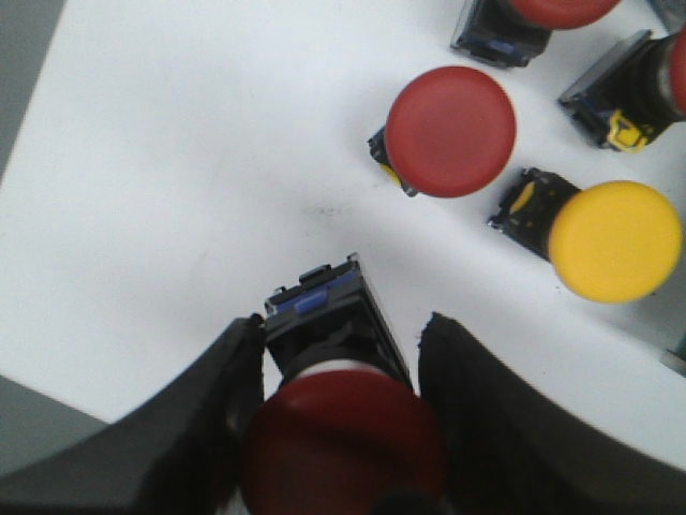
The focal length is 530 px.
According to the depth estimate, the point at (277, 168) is twenty-three centimetres from the camera.
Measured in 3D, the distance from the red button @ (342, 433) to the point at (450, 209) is sixteen centimetres.
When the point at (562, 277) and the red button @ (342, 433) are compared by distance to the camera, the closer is the red button @ (342, 433).
